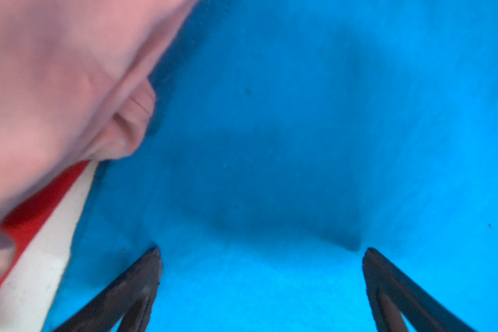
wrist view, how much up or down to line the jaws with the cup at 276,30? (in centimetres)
Not found.
Does this frame include the pale pink shirt? Reply YES or NO.
YES.
